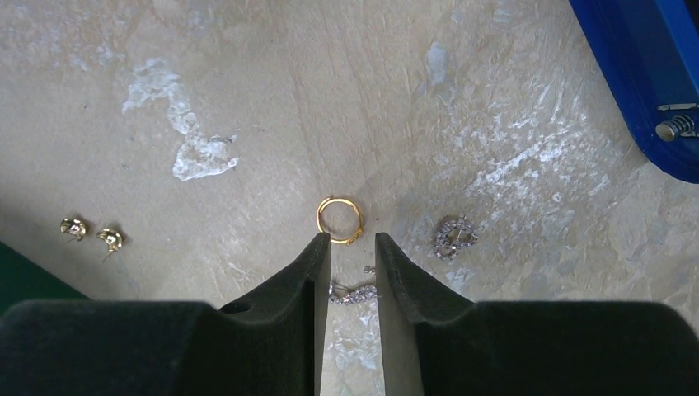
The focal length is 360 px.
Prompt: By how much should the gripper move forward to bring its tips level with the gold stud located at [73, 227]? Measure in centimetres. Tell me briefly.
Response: 2.3 centimetres more.

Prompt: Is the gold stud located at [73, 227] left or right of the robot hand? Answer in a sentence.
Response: Pretty sure it's left.

